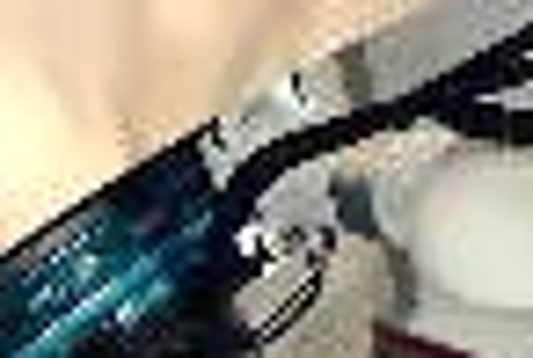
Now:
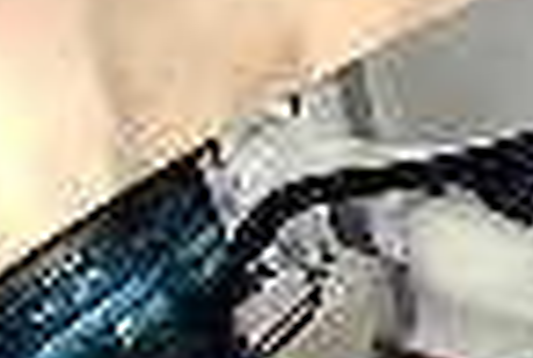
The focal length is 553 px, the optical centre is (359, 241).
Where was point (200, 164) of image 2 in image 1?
[200, 145]
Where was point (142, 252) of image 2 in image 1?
[141, 236]
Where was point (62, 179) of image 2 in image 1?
[59, 163]
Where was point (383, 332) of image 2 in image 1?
[383, 317]
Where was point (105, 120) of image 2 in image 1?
[103, 102]
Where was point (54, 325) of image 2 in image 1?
[52, 310]
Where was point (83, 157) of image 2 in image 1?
[81, 140]
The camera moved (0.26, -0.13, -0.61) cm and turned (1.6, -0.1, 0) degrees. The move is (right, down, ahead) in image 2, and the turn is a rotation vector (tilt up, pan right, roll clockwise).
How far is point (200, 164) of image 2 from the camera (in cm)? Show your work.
Match in image 1: (200, 145)
Lens distortion: small
With the camera's turn undone = (200, 145) rotated by (-1.6, 0.1, 0) degrees = (202, 161)
Disparity in y = 161 - 164 = -3 px, too small to triangulate
Depth by eye ≈ 47.8 cm
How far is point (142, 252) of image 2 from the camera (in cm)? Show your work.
Match in image 1: (141, 236)
Lens distortion: too large to triangulate
Depth by eye ≈ 46.2 cm
